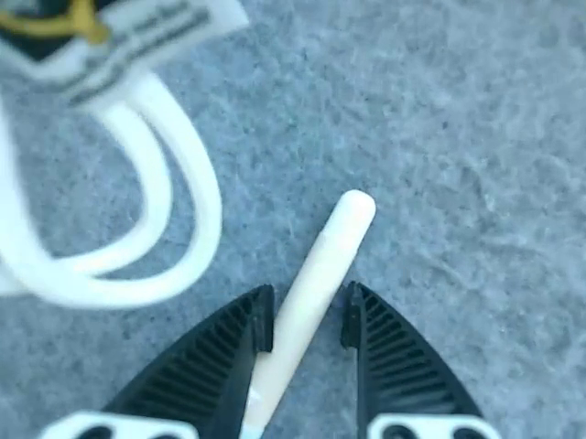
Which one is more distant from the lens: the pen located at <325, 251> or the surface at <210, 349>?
the pen located at <325, 251>

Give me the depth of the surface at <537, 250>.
0.121 meters

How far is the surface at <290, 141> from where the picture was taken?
0.130 meters

